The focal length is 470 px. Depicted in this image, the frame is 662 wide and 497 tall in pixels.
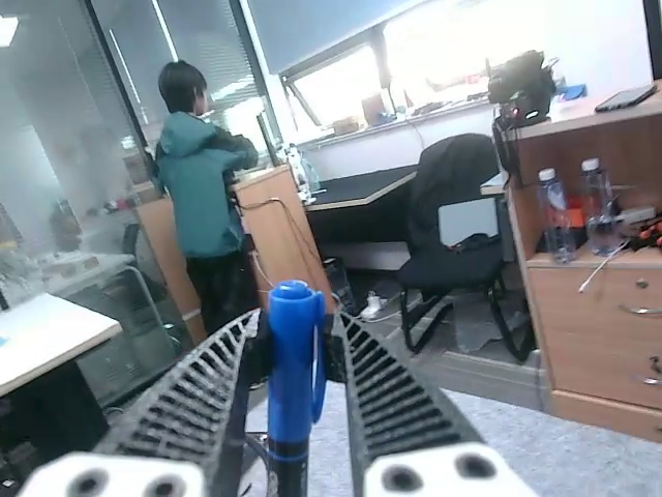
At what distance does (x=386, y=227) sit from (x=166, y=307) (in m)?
1.17

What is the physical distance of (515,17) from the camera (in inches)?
72.75

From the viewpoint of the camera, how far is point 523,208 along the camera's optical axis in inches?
45.17

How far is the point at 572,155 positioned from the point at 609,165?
3.19 inches

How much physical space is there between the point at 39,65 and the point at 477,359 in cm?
222.3

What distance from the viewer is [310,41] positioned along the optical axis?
256.4cm

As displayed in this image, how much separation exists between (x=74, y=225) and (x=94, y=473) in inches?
91.91

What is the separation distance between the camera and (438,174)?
1857 millimetres

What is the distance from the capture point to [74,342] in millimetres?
1246

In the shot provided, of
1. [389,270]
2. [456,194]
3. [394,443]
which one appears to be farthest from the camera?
[389,270]

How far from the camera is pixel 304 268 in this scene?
209.2 cm

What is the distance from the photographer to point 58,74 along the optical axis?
2131 millimetres

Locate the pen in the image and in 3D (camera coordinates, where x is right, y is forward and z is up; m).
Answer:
(292, 362), at (-0.009, 0.128, -0.032)

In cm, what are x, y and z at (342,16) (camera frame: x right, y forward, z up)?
(9.4, 237.5, 115.3)

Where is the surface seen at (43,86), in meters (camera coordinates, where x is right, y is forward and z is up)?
(-1.246, 2.086, 0.702)

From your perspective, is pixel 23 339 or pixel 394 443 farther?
pixel 23 339

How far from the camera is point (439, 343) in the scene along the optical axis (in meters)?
1.93

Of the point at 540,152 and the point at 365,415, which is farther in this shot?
the point at 540,152
